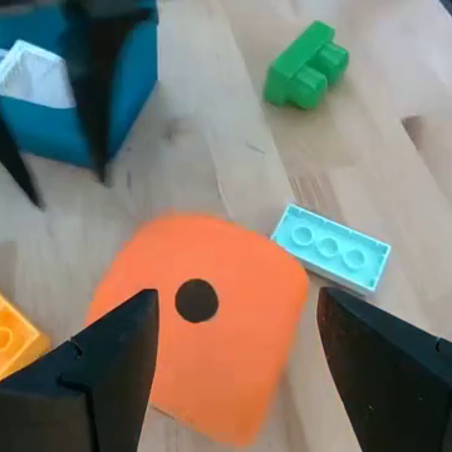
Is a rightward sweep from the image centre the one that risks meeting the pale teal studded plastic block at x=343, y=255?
yes
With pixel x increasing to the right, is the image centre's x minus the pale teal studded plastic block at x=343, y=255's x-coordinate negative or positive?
negative
